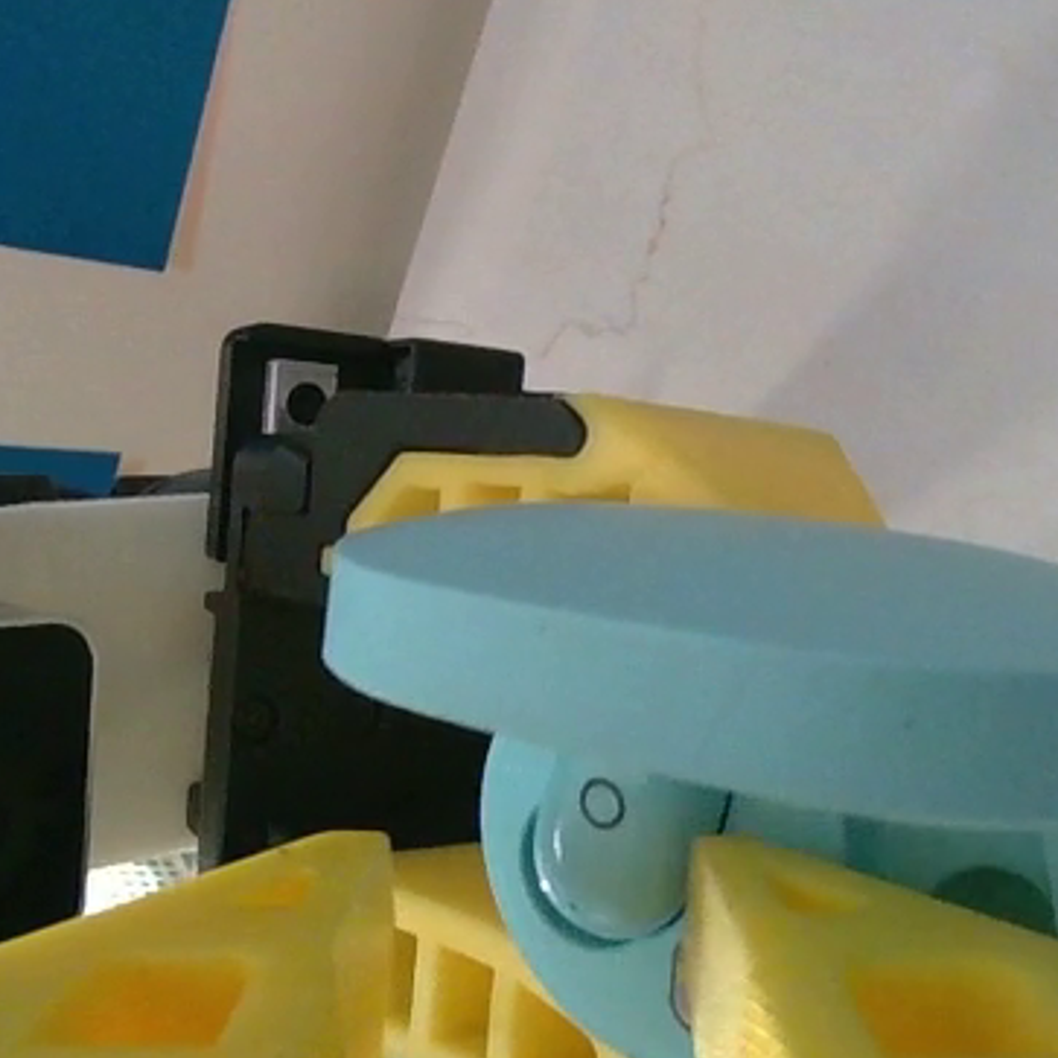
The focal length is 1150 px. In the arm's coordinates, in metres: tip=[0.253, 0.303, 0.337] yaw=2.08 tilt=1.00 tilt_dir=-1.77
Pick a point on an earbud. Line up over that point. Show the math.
Earbud: pixel (601, 855)
Going straight down, the gripper lands at: (554, 881)
Error right in the picture ≈ 0.005 m
Error up in the picture ≈ 0.003 m
Picture right, in the arm's axes = (cos(yaw), sin(yaw)) = (cos(2.08), sin(2.08)) = (-0.487, 0.873)
Picture up, in the arm's axes = (-sin(yaw), cos(yaw)) = (-0.873, -0.487)
Move = error right × picture right + error up × picture up = 0.005 × (-0.487, 0.873) + 0.003 × (-0.873, -0.487) = (-0.005, 0.003) m
Goal = tip + move = (0.253, 0.303) + (-0.005, 0.003) = (0.248, 0.306) m
Distance to move = √((-0.005)² + 0.003²) = 0.006 m
Lined up to begin with (within 0.02 m)? 0.006 < 0.02, so yes
